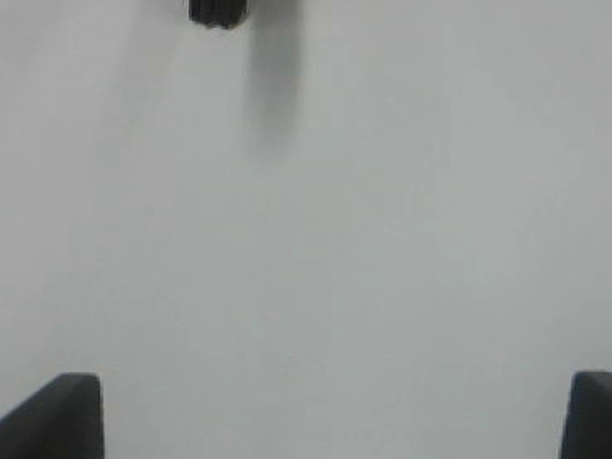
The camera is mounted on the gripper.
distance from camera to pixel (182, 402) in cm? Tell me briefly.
36.5 cm from the camera.
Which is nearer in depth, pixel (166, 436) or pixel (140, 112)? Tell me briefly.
Pixel (166, 436) sits closer.
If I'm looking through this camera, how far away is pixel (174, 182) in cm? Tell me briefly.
Around 44.3 cm.
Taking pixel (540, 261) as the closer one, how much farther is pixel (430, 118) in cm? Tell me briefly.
Around 6.4 cm deeper.
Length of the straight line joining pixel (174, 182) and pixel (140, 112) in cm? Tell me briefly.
Close to 6.0 cm.
